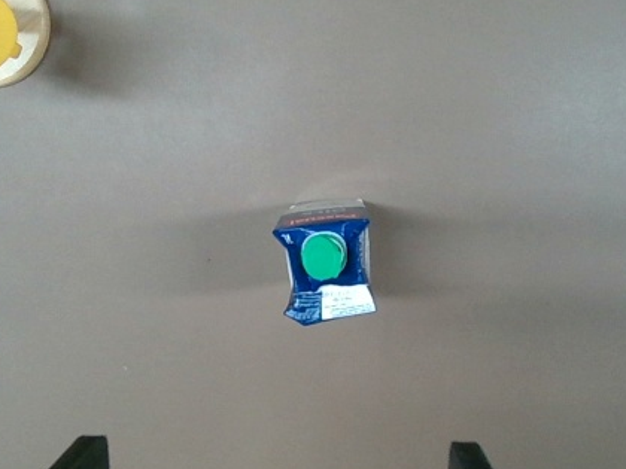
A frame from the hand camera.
* **camera range to the spot at pixel (516, 274):** 23.9 inches
* **depth of the spot at pixel (273, 280):** 24.3 inches
* **d(the spot at pixel (273, 280), the spot at pixel (516, 274)):** 10.1 inches
* **camera-to-spot at pixel (367, 341) distance:** 24.5 inches
* **the spot at pixel (88, 136) depth value:** 23.8 inches
